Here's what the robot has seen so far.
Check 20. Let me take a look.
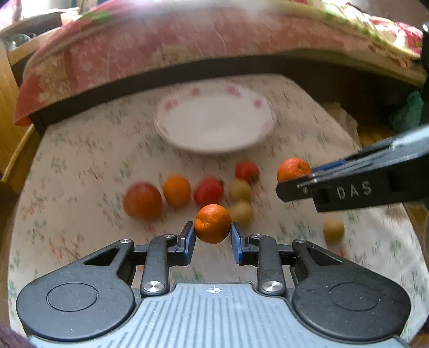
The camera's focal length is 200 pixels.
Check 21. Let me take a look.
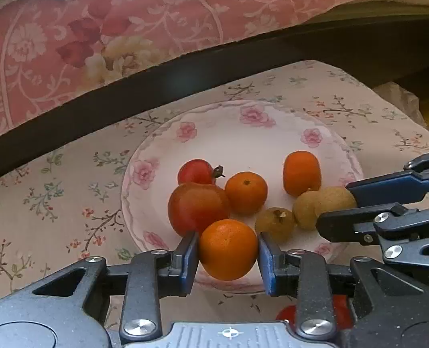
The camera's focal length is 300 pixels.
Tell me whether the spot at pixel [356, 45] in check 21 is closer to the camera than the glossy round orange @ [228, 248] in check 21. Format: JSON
{"result": false}
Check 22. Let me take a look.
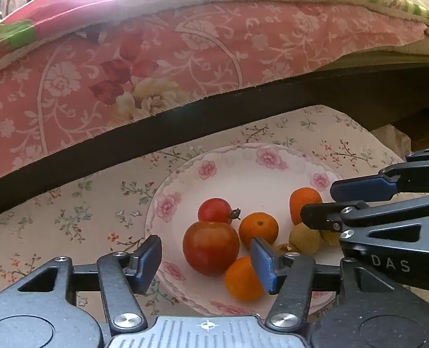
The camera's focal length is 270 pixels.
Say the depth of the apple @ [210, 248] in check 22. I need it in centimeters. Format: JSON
{"result_cm": 18.2}
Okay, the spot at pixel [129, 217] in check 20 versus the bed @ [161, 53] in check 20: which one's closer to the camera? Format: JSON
{"result": "spot at pixel [129, 217] in check 20"}
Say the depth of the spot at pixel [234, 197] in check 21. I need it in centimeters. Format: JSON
{"result_cm": 21.5}
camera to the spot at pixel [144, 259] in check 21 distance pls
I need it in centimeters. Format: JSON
{"result_cm": 10.4}
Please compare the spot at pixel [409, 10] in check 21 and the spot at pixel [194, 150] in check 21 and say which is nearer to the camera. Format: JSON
{"result": "spot at pixel [194, 150] in check 21"}
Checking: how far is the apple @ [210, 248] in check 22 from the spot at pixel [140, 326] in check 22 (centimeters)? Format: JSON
{"result_cm": 12.5}
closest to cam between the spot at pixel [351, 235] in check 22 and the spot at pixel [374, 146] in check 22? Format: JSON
{"result": "spot at pixel [351, 235] in check 22"}
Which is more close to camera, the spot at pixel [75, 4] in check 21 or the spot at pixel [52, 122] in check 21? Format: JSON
{"result": "spot at pixel [75, 4] in check 21"}
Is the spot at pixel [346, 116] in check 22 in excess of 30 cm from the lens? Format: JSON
{"result": true}
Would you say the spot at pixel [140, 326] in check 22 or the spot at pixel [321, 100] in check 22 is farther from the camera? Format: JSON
{"result": "spot at pixel [321, 100] in check 22"}
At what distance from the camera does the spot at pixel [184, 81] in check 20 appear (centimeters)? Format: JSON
{"result_cm": 39.9}
